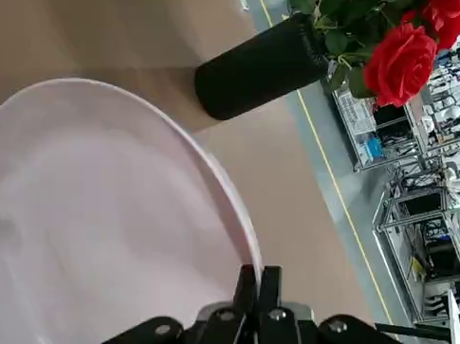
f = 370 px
Prompt: Any idea how wide the black vase at (x=284, y=60) is (inches)? Tell me briefly.
Response: Probably around 3.5 inches.

Prompt: How far does the camera sit from the black vase at (x=284, y=60) (inches)? Tell me briefly.
Response: Roughly 19.5 inches from the viewpoint.

Prompt: What does the black vase at (x=284, y=60) measure lengthwise (inches)? Tell me briefly.
Response: That's around 7.8 inches.

Prompt: How distant is the black vase at (x=284, y=60) from the round plate at (x=115, y=226) (inches)? Tell me briefly.
Response: approx 14.1 inches

